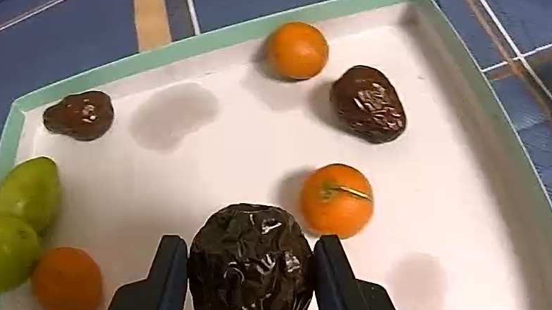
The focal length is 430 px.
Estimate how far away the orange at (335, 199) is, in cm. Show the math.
Real size: about 3.5 cm
Opposite edges: (299, 194), (374, 206)
Apparent size = sqrt((374 - 299)^2 + (206 - 194)^2) = 76 px
Distance = focal length * real size / apparent size = 430 * 3.5 / 76 = 19.8 cm
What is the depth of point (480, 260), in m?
0.181
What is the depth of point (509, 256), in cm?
17.7
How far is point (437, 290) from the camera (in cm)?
17.9
